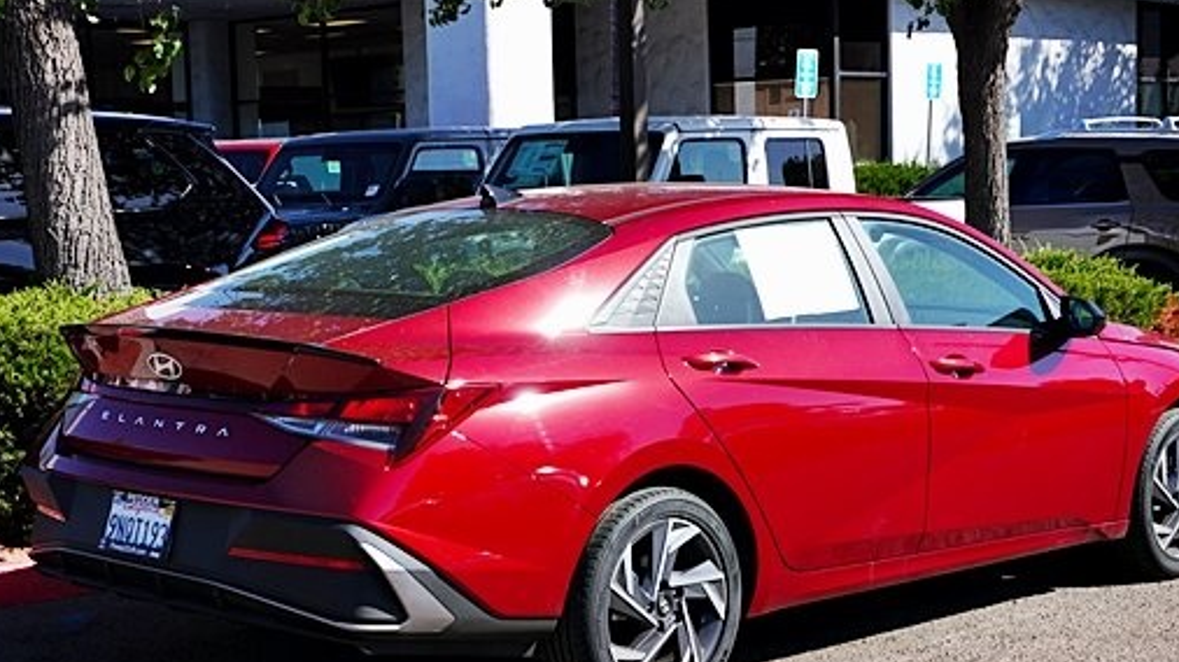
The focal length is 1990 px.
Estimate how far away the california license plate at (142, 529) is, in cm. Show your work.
Opposite edges: (106, 516), (171, 530)
Real size ≈ 17.2 cm
Apparent size = sqrt((171 - 106)^2 + (530 - 516)^2) = 66 px
Distance = focal length * real size / apparent size = 1990 * 17.2 / 66 = 518.6 cm
